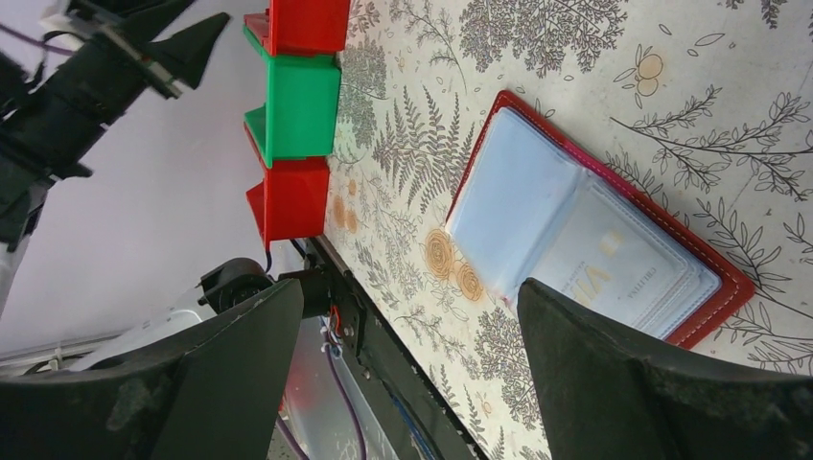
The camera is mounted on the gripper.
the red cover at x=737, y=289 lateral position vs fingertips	12 cm right
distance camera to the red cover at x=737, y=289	15 cm
